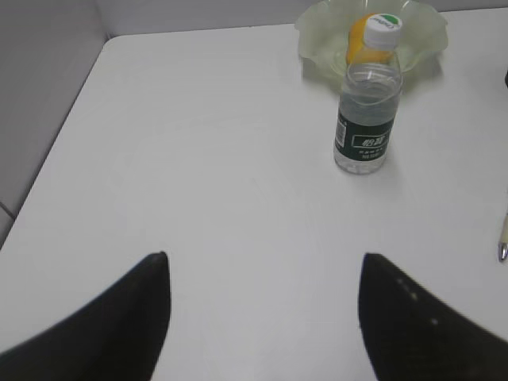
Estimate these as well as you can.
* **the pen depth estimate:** 14 in
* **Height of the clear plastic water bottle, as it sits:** 7 in
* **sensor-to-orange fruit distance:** 22 in
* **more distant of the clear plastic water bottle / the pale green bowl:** The pale green bowl
